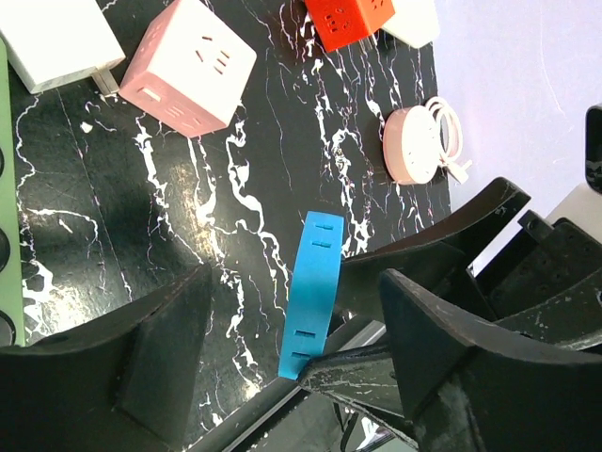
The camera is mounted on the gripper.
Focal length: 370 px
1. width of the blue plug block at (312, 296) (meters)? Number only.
0.016
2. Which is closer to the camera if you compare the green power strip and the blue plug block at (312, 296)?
blue plug block
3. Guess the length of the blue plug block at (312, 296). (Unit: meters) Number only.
0.065
